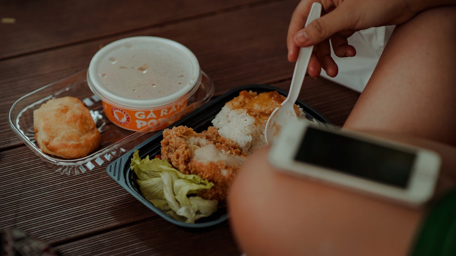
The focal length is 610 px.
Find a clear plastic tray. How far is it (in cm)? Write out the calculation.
Location: (94, 104)
Edge pixels: (12, 128), (212, 95)
Apparent size = √((212 - 12)² + (128 - 95)²) = 203 px
True size ≈ 21.3 cm
Depth = focal length × true size / apparent size = 610 × 21.3 / 203 = 64.0 cm
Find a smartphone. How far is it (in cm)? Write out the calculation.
Location: (357, 161)
Edge pixels: (273, 143), (436, 180)
Apparent size = √((436 - 273)² + (180 - 143)²) = 167 px
True size ≈ 11.3 cm
Depth = focal length × true size / apparent size = 610 × 11.3 / 167 = 41.3 cm
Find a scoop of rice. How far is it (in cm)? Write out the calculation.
Location: (248, 117)
Edge pixels: (223, 136), (281, 95)
Apparent size = √((281 - 223)² + (136 - 95)²) = 71 px
True size ≈ 7.1 cm
Depth = focal length × true size / apparent size = 610 × 7.1 / 71 = 61.0 cm
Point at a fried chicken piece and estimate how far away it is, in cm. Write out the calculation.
Location: (204, 157)
Edge pixels: (163, 130), (233, 178)
Apparent size = √((233 - 163)² + (178 - 130)²) = 85 px
True size ≈ 7.8 cm
Depth = focal length × true size / apparent size = 610 × 7.8 / 85 = 56.0 cm
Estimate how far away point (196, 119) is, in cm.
62.5
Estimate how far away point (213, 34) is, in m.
0.773
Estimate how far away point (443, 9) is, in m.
0.538
